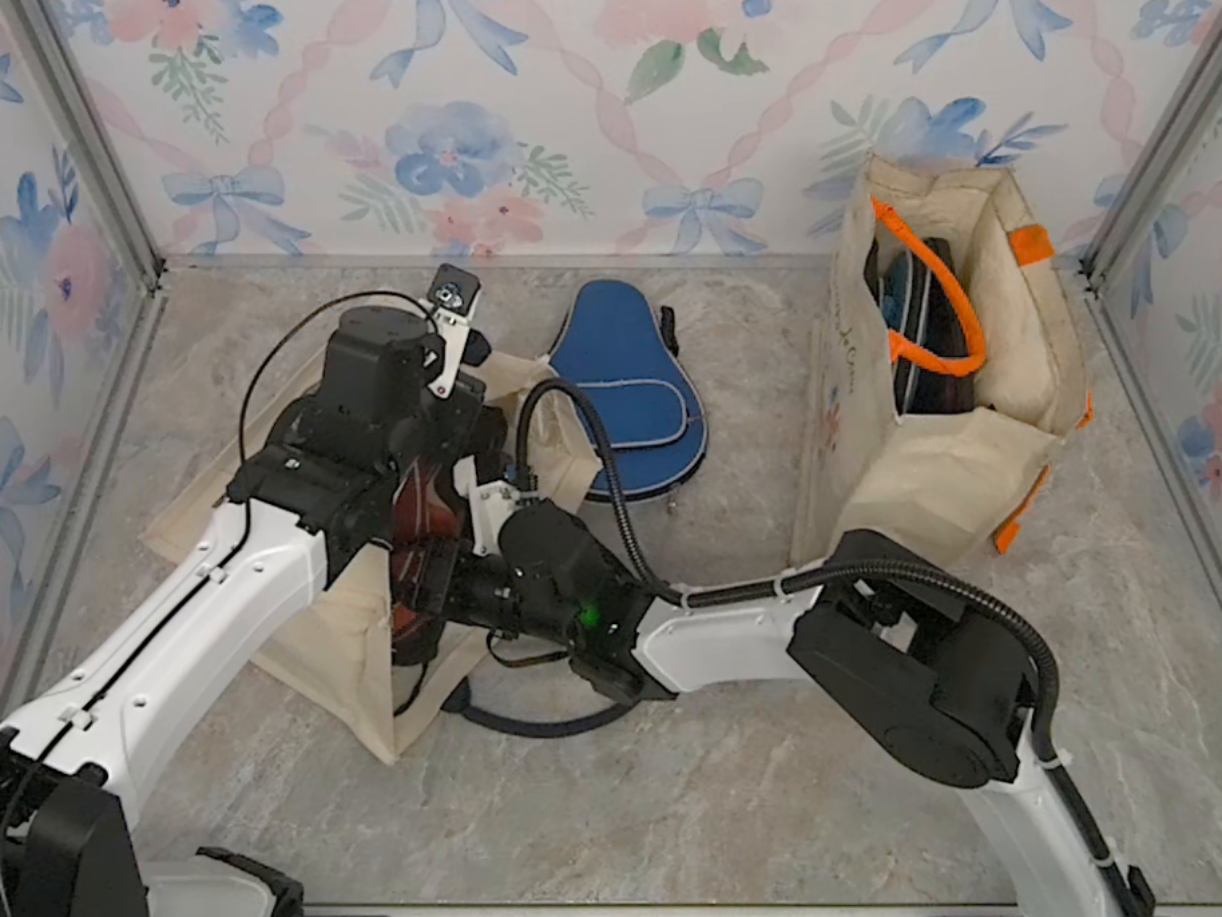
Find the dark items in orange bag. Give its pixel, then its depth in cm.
(917, 308), 93.2 cm
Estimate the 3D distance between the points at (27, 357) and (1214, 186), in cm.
125.6
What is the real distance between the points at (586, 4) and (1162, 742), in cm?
86.8
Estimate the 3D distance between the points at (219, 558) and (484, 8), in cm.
67.4
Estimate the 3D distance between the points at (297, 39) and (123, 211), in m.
0.320
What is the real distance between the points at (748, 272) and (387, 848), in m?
0.752
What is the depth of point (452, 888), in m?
0.799
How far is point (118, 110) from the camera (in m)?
1.093
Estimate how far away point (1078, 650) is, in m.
0.926
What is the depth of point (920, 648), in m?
0.574
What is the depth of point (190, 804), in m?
0.835
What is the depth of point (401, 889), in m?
0.798
